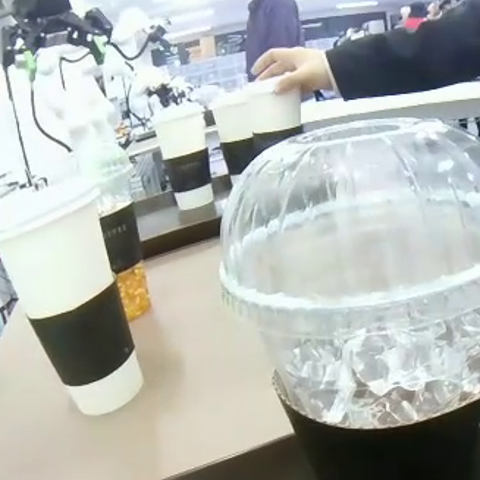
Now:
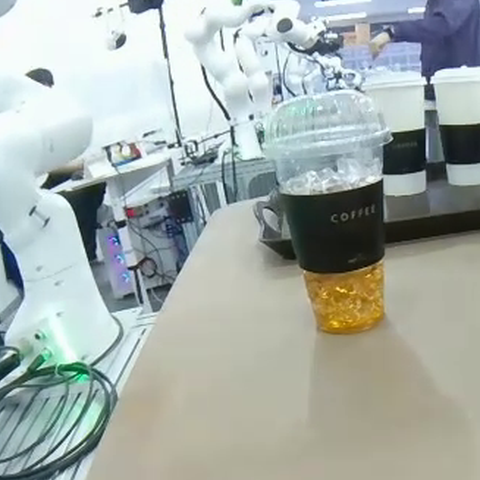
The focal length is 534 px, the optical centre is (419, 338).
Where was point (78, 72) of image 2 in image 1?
out of view
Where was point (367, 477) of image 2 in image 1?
[116, 409]
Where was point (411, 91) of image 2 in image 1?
[190, 119]
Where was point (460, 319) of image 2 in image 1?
[203, 299]
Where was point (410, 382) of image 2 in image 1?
[156, 347]
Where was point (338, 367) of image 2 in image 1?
hidden
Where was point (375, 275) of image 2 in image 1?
[136, 275]
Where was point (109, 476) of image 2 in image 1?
out of view
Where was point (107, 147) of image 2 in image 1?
out of view
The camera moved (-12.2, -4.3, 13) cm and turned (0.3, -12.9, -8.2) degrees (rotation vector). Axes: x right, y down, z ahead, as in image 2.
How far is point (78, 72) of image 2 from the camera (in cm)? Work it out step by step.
Match in image 1: out of view, so can't triangulate
Depth ≈ 195.7 cm
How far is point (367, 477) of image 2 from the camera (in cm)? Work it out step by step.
Match in image 1: (116, 409)
Lens distortion: too large to triangulate
Depth ≈ 26.8 cm
